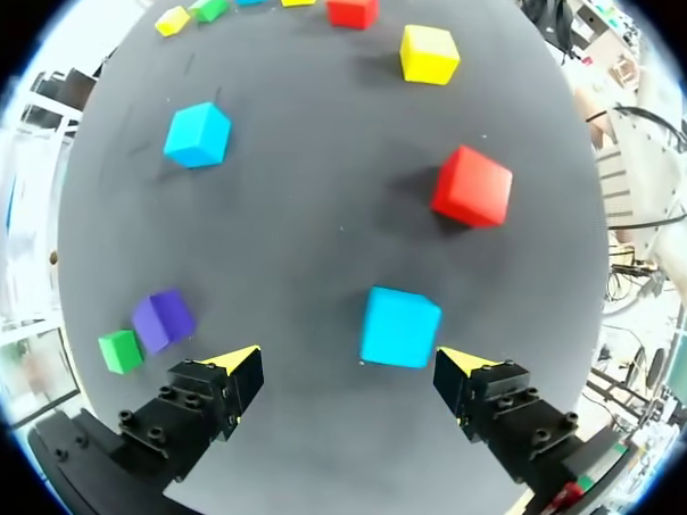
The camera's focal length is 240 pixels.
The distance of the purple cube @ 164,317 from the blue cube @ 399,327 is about 133 mm.
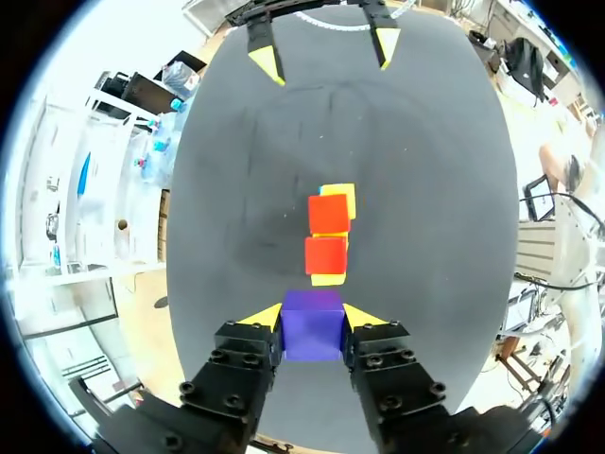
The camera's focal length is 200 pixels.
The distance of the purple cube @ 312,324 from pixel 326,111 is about 300 mm.
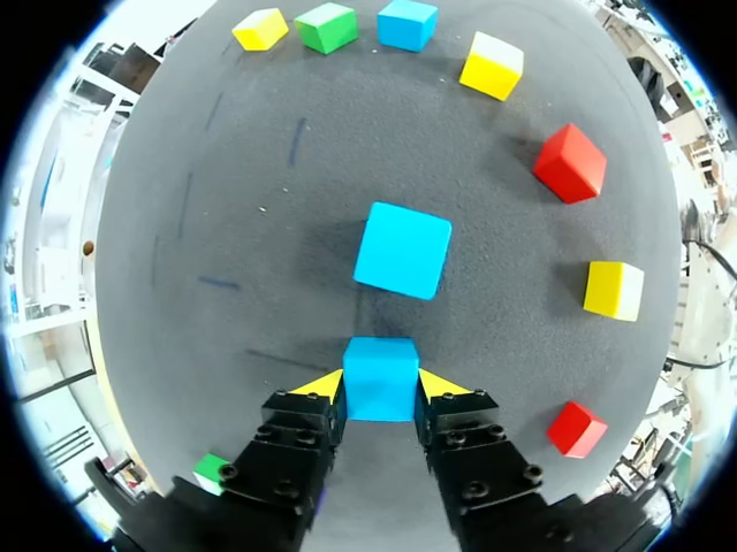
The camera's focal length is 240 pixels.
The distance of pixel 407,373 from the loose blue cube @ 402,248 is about 49 mm.
